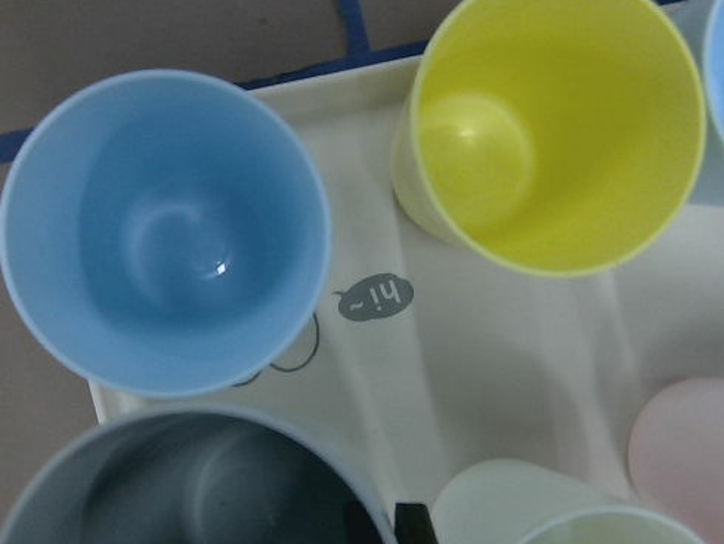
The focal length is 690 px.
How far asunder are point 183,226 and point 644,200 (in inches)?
5.73

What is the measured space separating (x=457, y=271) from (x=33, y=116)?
0.158 m

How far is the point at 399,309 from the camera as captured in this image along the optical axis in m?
0.254

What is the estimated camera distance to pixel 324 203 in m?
0.165

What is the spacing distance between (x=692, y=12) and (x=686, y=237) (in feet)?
0.323

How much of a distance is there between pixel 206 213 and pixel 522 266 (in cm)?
11.5

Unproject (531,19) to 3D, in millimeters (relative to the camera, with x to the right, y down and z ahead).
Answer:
(47, -70, 197)

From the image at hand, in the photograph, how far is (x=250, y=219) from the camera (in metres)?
0.232

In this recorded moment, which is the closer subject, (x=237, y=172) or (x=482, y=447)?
(x=237, y=172)

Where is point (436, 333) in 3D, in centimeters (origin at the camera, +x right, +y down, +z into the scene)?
(2.8, 2.3, 25.6)

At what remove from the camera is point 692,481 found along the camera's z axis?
0.727ft

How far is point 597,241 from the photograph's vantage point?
19.5 cm

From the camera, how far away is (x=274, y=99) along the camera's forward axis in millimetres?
242

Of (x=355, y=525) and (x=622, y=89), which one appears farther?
(x=622, y=89)

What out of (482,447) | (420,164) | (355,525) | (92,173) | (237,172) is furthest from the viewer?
(482,447)

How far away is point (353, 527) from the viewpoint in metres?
0.132

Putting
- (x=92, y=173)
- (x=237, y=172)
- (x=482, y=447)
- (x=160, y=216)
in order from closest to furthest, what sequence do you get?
1. (x=92, y=173)
2. (x=237, y=172)
3. (x=160, y=216)
4. (x=482, y=447)

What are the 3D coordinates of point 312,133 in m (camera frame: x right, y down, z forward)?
(-0.018, -0.049, 0.247)

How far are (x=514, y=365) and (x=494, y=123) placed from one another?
0.089m

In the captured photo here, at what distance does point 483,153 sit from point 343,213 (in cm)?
5.5

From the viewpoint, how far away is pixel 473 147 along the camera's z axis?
0.252 metres

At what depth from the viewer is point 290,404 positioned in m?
0.251

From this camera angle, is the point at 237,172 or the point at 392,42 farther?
the point at 392,42
